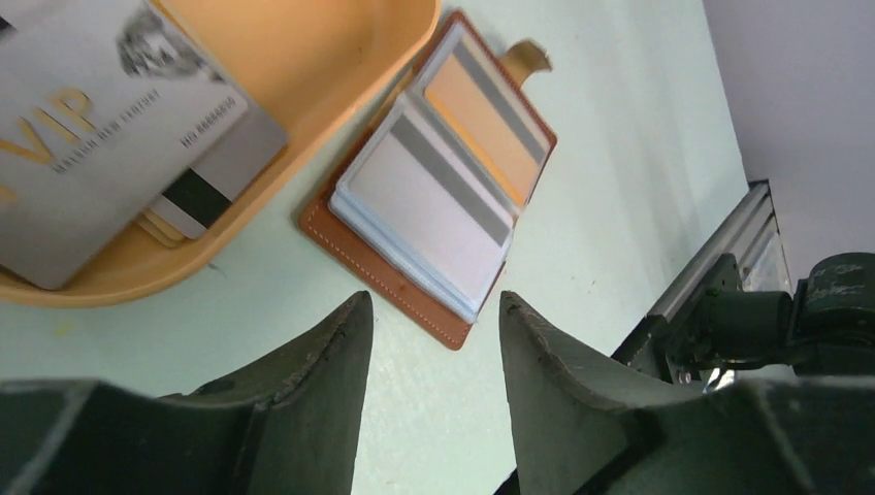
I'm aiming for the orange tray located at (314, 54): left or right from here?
left

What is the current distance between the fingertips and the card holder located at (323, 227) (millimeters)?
about 62 mm

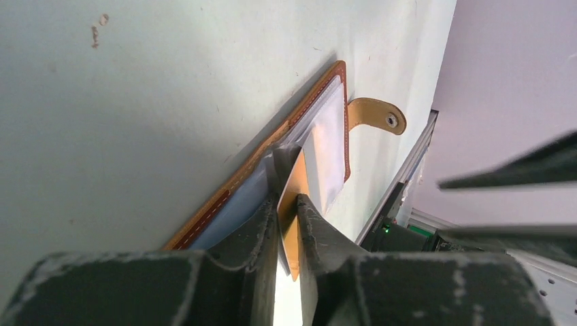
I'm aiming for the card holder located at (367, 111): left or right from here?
right

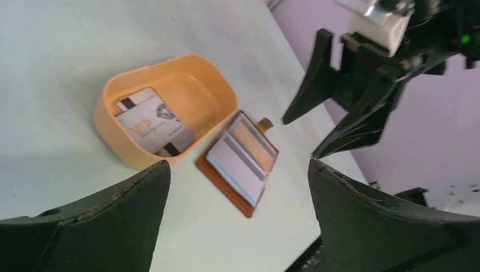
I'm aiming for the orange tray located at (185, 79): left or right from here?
left

